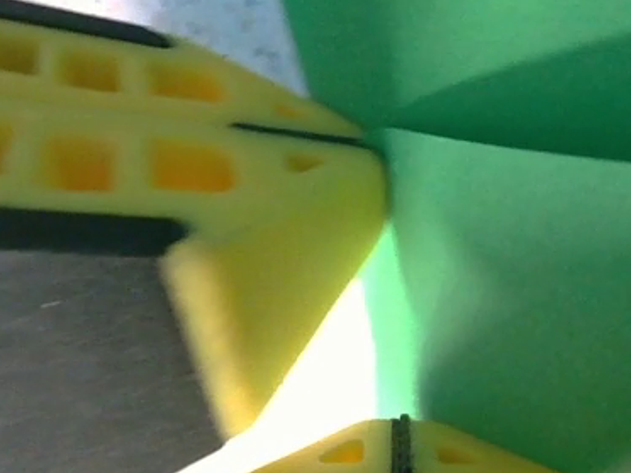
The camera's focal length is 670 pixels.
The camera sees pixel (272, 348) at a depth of 8.3 cm.
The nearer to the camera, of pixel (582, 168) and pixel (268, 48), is pixel (582, 168).
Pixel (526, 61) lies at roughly 7.1 cm from the camera.
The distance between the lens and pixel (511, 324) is 8.3 cm.
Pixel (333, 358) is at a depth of 13.5 cm.
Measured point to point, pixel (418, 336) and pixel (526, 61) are 4.7 cm apart.
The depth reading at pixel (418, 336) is 10.1 cm.
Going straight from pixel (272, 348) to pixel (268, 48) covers 5.7 cm.
